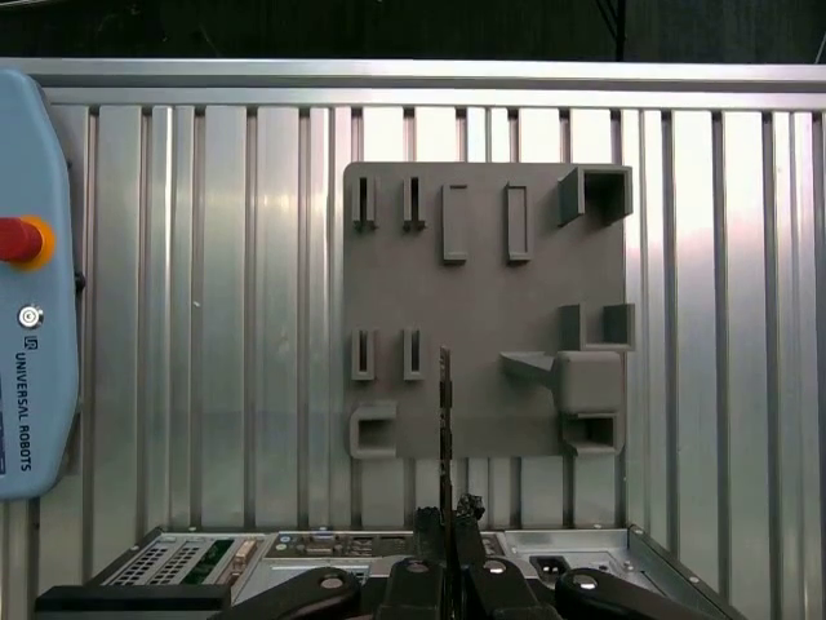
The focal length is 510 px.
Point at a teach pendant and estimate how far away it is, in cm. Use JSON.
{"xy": [27, 284], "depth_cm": 33.9}
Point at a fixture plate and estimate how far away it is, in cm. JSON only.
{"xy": [483, 311], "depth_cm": 37.5}
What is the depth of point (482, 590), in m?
0.104
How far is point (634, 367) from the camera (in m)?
0.382
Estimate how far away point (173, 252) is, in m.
0.378
